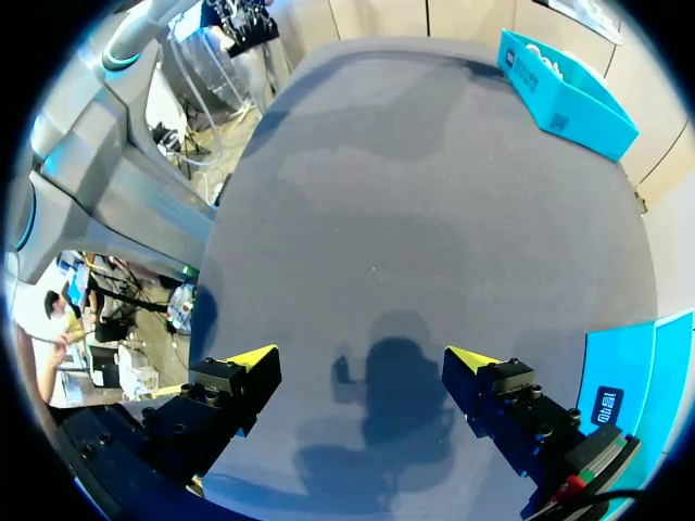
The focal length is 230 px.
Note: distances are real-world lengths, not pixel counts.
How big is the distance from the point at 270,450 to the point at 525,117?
0.78 metres

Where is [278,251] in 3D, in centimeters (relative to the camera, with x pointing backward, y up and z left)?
(-31.9, 2.3, 12.3)

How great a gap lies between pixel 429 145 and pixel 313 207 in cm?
21.6

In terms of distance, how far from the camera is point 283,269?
1.015 ft

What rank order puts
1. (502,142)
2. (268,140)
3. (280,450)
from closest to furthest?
(280,450) → (502,142) → (268,140)

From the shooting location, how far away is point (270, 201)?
13.76 inches

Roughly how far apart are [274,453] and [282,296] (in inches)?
9.61

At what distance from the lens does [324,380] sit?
0.850 ft

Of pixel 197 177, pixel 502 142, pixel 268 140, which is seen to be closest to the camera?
pixel 502 142

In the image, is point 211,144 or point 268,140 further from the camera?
point 211,144

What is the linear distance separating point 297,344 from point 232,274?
158 millimetres

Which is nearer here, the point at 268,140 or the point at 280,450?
the point at 280,450

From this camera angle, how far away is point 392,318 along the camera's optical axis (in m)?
0.27

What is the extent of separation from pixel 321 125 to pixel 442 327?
415 mm

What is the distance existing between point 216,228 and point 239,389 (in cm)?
38.7

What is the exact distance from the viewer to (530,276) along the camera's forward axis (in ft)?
0.81

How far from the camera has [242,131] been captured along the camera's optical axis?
1657mm

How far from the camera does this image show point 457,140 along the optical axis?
32.5 centimetres

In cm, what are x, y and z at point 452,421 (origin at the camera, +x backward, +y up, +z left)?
(-21.7, -19.0, -11.0)

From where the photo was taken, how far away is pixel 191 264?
2.077 feet

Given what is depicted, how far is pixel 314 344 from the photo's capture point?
27.4 centimetres

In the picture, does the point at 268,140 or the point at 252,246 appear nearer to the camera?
the point at 252,246

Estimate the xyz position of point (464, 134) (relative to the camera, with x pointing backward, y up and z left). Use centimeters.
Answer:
(-32.7, 23.6, -18.1)
